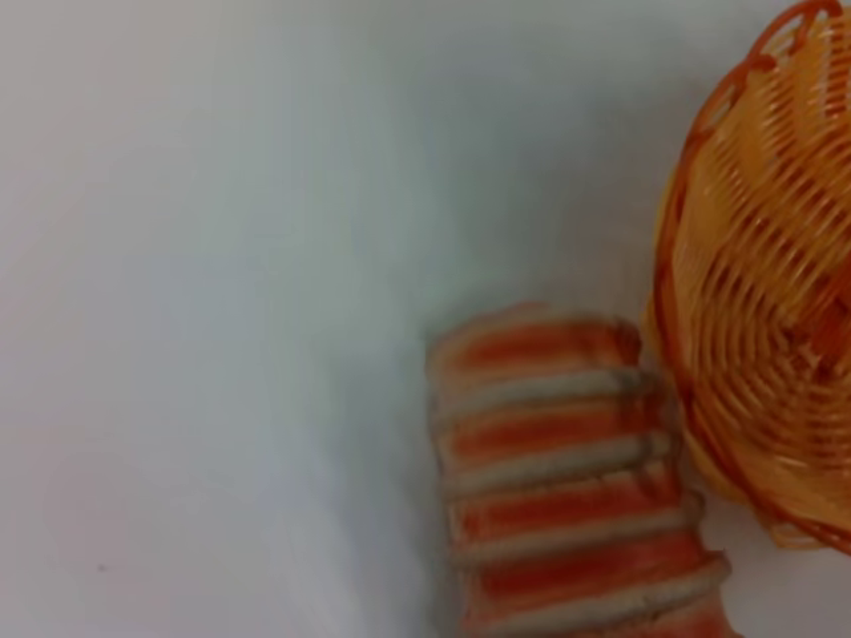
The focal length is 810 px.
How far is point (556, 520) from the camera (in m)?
0.17
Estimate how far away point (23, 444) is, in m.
0.19
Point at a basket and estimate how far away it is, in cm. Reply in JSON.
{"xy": [749, 315], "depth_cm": 21.7}
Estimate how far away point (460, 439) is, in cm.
18.2
